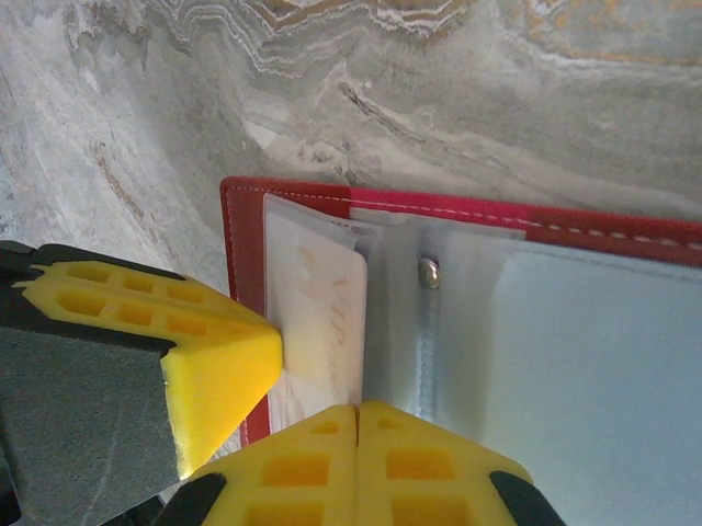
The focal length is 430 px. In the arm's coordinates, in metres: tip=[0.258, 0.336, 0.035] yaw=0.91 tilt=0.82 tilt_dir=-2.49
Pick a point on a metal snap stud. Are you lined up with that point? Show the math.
Metal snap stud: at (428, 273)
Going straight down, the gripper lands at: (391, 404)
Gap right in the picture ≈ 0.008 m
Gap up in the picture ≈ 0.033 m
Picture right, in the arm's axes = (cos(yaw), sin(yaw)) = (cos(0.91), sin(0.91)) = (0.614, 0.790)
Picture up, in the arm's axes = (-sin(yaw), cos(yaw)) = (-0.790, 0.614)
Move = gap right × picture right + gap up × picture up = 0.008 × (0.614, 0.790) + 0.033 × (-0.790, 0.614) = (-0.021, 0.027) m
Goal = tip + move = (0.258, 0.336) + (-0.021, 0.027) = (0.237, 0.363) m
Distance to move = √((-0.021)² + 0.027²) = 0.034 m
Lined up (within 0.02 m)? 0.034 ≥ 0.02, so no
